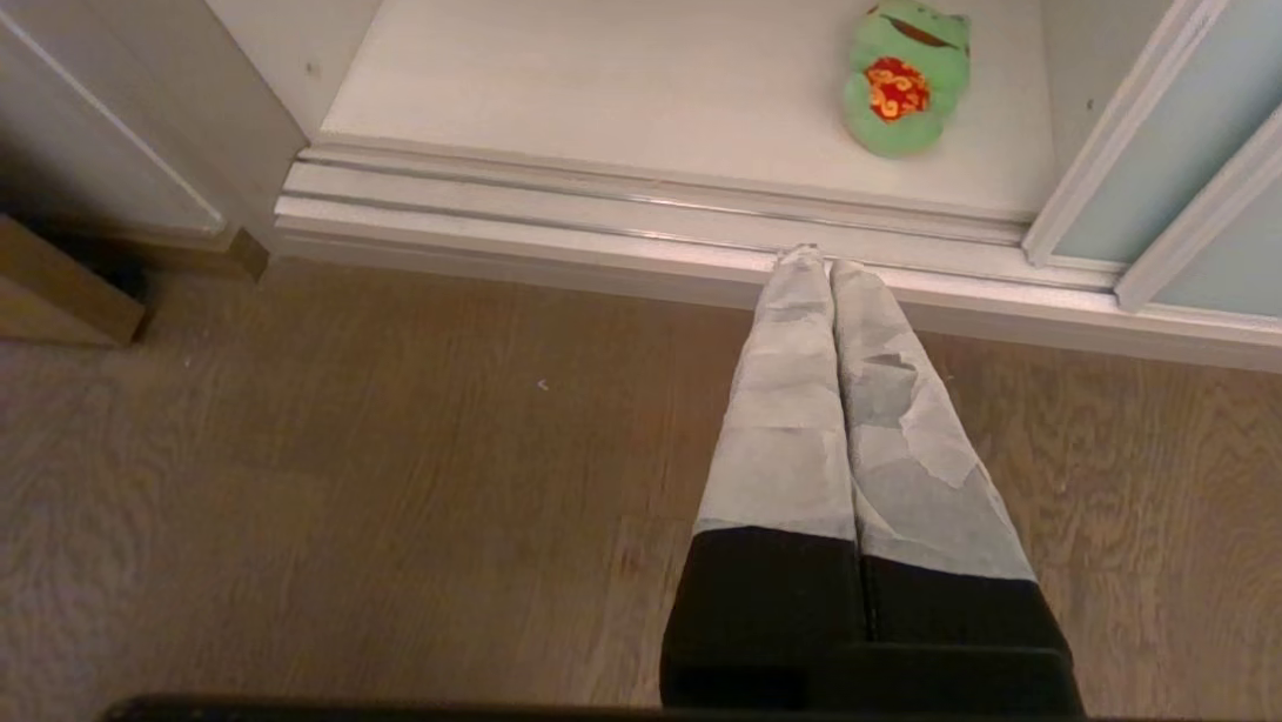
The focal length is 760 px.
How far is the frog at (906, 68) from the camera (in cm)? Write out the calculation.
True size ≈ 15.9 cm
Opposite edges: (871, 151), (933, 7)
Size in pixels = √((933 - 871)² + (151 - 7)²) = 157 px
Depth = focal length × true size / size in pixels = 760 × 15.9 / 157 = 77.0 cm
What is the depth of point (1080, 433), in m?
0.741
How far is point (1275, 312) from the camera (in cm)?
69.3
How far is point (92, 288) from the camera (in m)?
0.682
